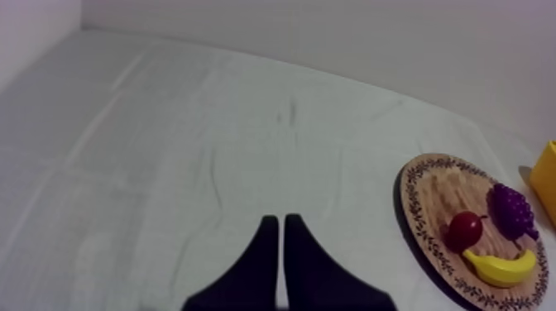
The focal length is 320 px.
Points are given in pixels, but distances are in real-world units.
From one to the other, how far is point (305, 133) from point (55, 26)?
549mm

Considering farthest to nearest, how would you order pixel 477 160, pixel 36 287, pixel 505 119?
pixel 505 119, pixel 477 160, pixel 36 287

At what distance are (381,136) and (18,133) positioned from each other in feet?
1.895

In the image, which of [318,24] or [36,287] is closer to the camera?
[36,287]

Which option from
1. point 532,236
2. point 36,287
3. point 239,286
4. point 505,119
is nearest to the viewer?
point 239,286

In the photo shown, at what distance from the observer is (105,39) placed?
0.579 m

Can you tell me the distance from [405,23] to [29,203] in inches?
28.43

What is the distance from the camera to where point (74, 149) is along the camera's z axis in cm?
35.3

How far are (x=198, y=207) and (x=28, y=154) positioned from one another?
0.811ft

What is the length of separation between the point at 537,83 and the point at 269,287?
94.0 cm

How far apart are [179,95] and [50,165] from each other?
0.759 feet

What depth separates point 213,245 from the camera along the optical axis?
1.025 ft

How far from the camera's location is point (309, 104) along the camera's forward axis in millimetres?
552

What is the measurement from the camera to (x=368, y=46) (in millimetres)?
641

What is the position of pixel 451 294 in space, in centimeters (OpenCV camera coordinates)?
(20.8, 16.3, 31.7)

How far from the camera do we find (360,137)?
514 millimetres

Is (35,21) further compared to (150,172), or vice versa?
(35,21)

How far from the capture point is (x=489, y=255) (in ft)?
1.163

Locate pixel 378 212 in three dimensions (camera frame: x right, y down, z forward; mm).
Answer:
(130, 71, 398)

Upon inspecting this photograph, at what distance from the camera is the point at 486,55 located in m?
0.617

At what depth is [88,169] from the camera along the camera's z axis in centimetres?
33.7

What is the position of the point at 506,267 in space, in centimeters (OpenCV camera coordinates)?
(30.0, 14.4, 32.2)
